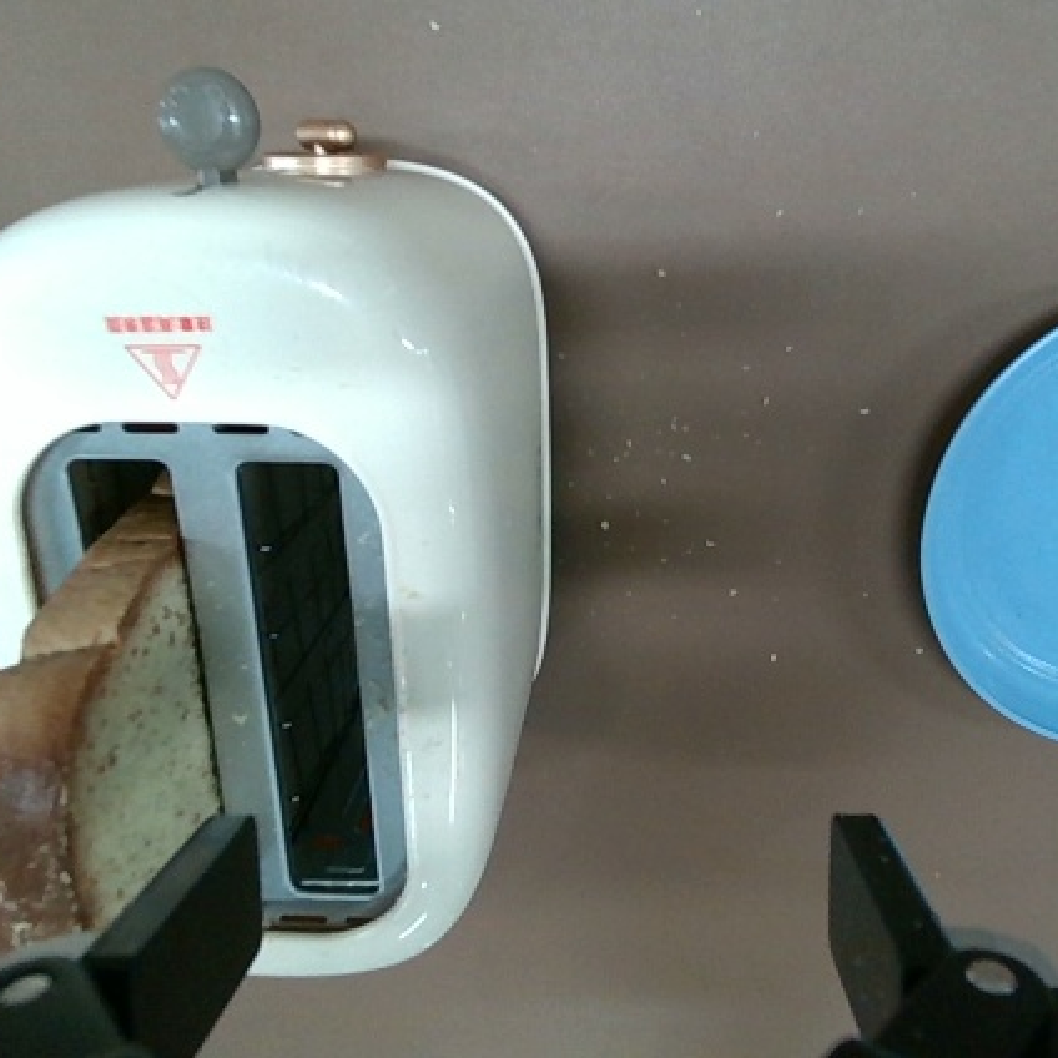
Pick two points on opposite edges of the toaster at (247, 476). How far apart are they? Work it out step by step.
Actual size: about 24.3 cm
Edges: (238, 82), (260, 973)
Size in the image = sqrt((260 - 238)^2 + (973 - 82)^2) = 891 px
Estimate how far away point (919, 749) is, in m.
0.434
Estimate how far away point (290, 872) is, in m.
0.273
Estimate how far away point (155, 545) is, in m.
0.236
